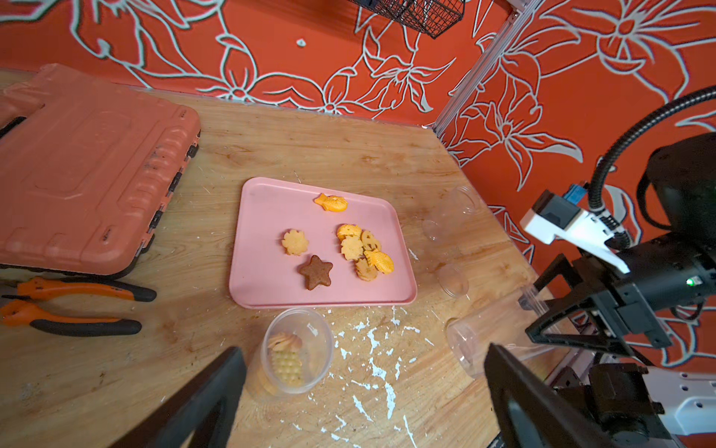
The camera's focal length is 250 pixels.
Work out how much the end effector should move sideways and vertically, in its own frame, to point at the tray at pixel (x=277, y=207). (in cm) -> 14.9 left, 9.7 down
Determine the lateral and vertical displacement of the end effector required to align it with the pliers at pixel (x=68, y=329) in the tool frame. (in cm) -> 28.3 left, 11.1 down
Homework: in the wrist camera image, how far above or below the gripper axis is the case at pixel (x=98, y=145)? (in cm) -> 2.2 up
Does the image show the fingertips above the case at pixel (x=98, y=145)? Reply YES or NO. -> NO
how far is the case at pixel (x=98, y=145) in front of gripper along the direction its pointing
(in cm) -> 25.3
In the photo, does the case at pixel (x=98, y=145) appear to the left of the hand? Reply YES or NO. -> YES
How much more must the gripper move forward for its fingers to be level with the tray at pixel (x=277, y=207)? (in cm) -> 33.7
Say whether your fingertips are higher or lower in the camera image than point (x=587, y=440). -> higher
